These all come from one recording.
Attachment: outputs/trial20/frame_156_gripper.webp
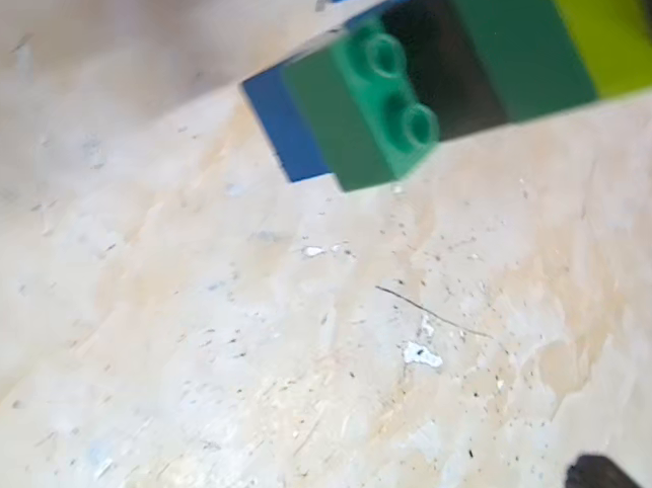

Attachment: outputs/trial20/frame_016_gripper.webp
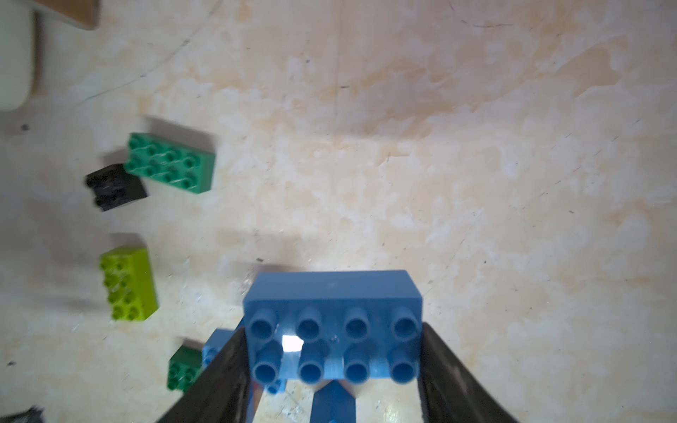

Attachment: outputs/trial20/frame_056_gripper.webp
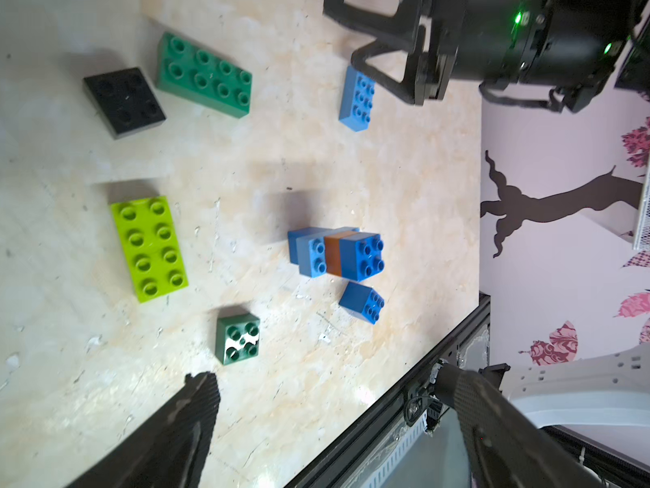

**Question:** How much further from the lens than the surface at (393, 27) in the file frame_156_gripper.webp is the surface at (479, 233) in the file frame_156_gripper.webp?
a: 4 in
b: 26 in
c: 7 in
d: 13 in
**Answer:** c: 7 in

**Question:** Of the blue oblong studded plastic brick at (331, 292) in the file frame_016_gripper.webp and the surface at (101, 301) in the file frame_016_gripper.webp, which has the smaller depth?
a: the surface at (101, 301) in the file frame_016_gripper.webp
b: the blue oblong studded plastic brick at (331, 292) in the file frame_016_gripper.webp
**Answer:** b: the blue oblong studded plastic brick at (331, 292) in the file frame_016_gripper.webp

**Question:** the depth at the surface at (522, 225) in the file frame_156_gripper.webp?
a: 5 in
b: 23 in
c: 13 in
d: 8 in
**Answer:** c: 13 in

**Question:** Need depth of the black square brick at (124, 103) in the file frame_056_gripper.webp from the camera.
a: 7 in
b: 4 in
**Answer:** a: 7 in

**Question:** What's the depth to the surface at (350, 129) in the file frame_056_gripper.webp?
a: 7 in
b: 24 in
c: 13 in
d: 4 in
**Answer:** c: 13 in

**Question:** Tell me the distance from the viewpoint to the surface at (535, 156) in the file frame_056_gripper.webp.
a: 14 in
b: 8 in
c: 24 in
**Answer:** c: 24 in

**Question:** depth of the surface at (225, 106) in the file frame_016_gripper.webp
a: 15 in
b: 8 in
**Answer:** b: 8 in

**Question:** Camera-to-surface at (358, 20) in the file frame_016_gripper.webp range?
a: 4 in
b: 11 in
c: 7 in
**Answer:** c: 7 in

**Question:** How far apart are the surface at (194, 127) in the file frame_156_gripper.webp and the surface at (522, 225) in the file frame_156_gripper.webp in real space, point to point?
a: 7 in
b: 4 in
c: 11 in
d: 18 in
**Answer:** a: 7 in

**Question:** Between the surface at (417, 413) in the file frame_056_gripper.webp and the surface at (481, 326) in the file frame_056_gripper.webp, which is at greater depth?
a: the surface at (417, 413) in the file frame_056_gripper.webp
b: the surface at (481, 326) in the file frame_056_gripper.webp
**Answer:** b: the surface at (481, 326) in the file frame_056_gripper.webp

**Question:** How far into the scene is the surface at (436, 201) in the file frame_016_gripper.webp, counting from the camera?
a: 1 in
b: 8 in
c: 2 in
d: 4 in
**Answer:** b: 8 in

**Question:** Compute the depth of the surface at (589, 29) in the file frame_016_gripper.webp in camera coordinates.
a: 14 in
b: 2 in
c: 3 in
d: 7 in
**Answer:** d: 7 in

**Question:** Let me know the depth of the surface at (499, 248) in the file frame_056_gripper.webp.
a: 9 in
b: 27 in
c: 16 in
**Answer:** b: 27 in

